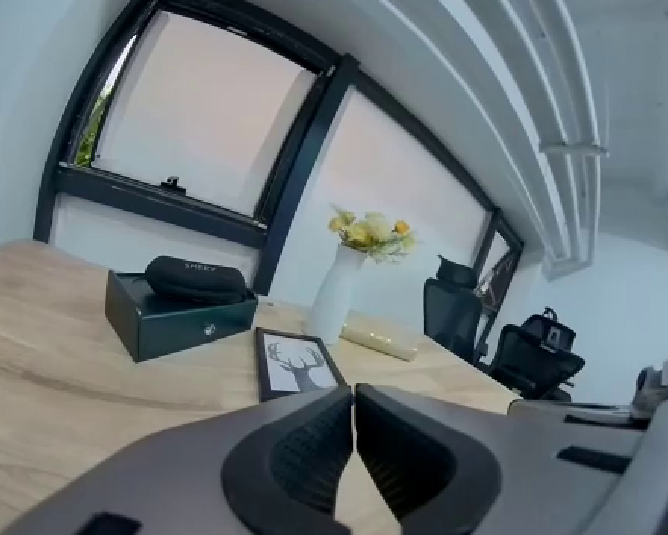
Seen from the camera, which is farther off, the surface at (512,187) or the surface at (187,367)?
The surface at (512,187), it's more distant.
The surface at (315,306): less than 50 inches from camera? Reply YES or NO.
YES
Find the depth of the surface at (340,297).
It's about 20.3 inches away.
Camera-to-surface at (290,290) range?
Roughly 41.9 inches from the viewpoint.
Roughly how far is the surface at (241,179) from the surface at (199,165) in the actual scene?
7.5 inches or so.
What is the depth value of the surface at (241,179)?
The camera is 37.6 inches from the surface at (241,179).
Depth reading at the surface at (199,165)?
It's about 33.9 inches away.
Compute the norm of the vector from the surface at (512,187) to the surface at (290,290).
About 65.1 inches apart.
